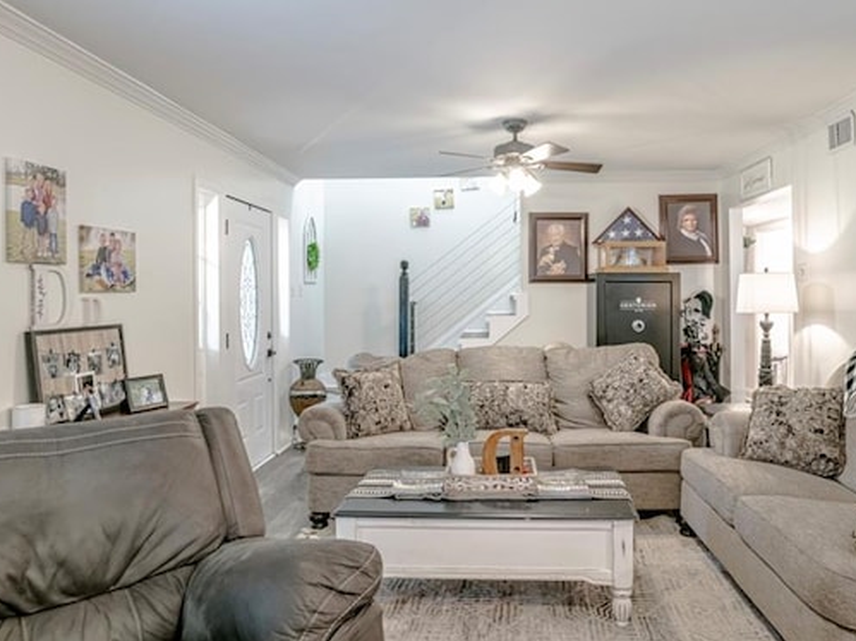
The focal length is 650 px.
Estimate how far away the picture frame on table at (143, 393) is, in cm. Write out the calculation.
Edges: (125, 396), (166, 389)
Physical size: about 21.8 cm
Size in pixels = sqrt((166 - 125)^2 + (396 - 389)^2) = 42 px
Depth = focal length * physical size / size in pixels = 650 * 21.8 / 42 = 337.4 cm
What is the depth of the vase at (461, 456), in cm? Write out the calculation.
Edges: (461, 441), (461, 476)
Physical size: about 17.0 cm
Size in pixels = 476 - 441 = 35 px
Depth = focal length * physical size / size in pixels = 650 * 17.0 / 35 = 315.7 cm
